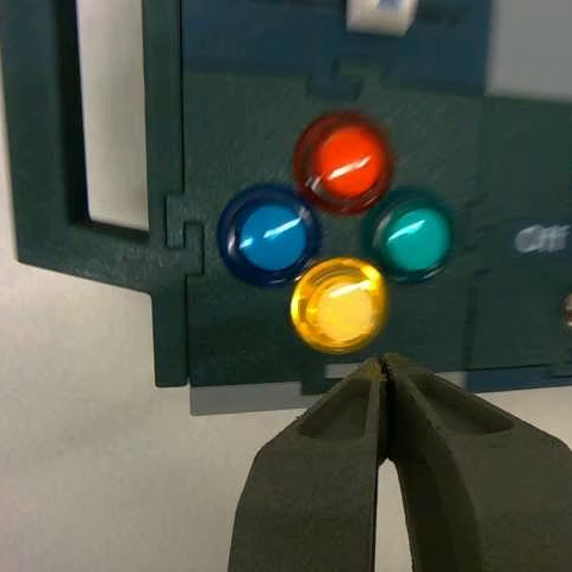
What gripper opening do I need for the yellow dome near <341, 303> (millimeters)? I'd say 33 mm.
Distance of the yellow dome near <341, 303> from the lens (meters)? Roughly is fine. About 0.17 m.
